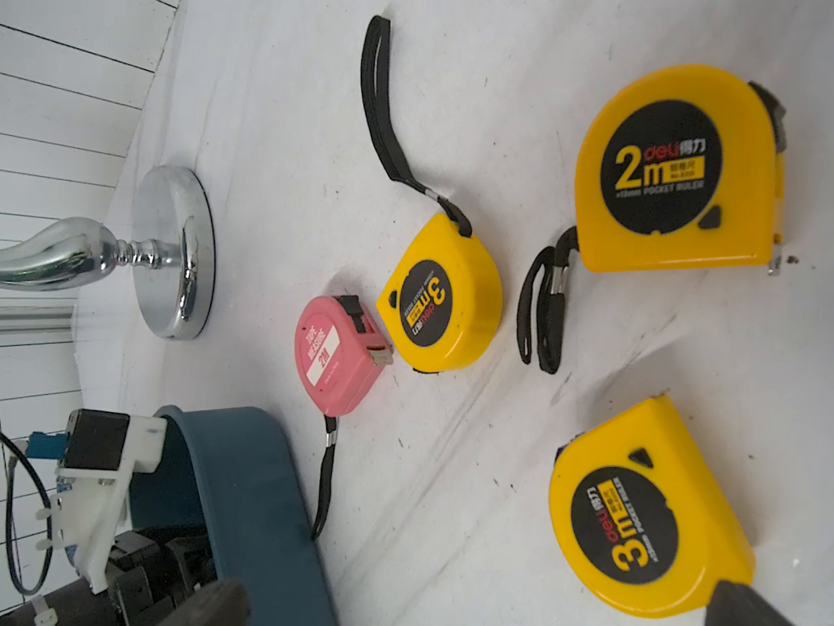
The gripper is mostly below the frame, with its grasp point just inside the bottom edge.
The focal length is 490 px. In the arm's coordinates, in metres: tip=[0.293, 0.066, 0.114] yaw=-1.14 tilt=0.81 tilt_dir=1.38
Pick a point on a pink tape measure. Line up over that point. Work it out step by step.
Pink tape measure: pixel (344, 355)
Where the gripper would land: (636, 503)
Gap right in the image ≈ -0.164 m
Gap up in the image ≈ 0.035 m
Image right, in the arm's axes = (cos(yaw), sin(yaw)) = (cos(-1.14), sin(-1.14)) = (0.418, -0.909)
Image up, in the arm's axes = (-sin(yaw), cos(yaw)) = (0.909, 0.418)
Move = gap right × image right + gap up × image up = -0.164 × (0.418, -0.909) + 0.035 × (0.909, 0.418) = (-0.037, 0.164) m
New position = tip + move = (0.293, 0.066) + (-0.037, 0.164) = (0.256, 0.230) m
Distance to move = √((-0.037)² + 0.164²) = 0.168 m
Lined up already (within 0.02 m)? 0.168 ≥ 0.02, so no
